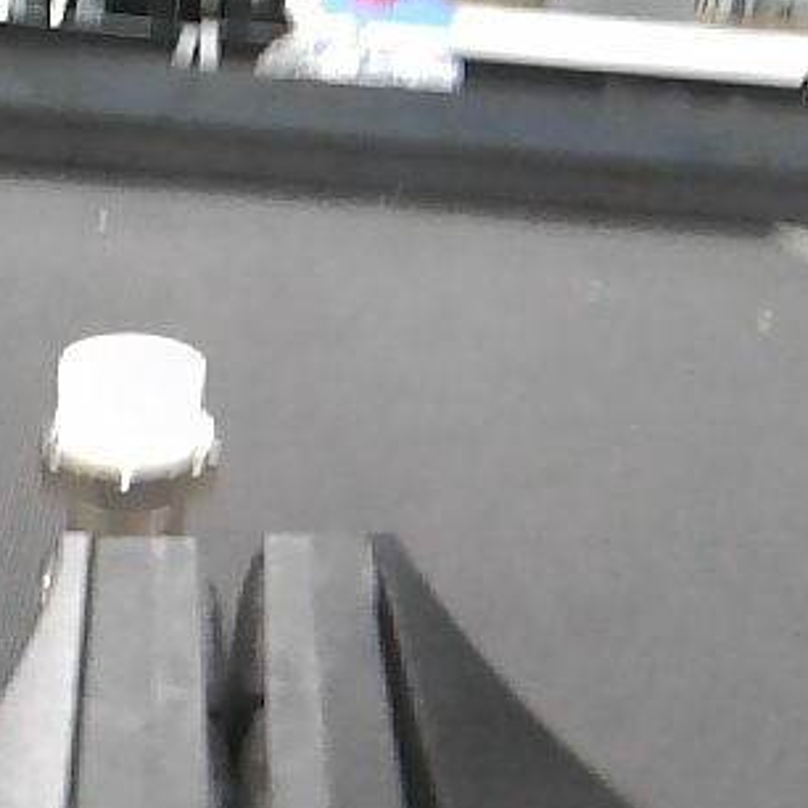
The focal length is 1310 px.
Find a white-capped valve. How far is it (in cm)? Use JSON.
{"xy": [128, 423], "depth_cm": 34.6}
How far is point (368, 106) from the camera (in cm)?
94.5
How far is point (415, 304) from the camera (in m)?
0.735
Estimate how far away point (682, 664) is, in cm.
41.8
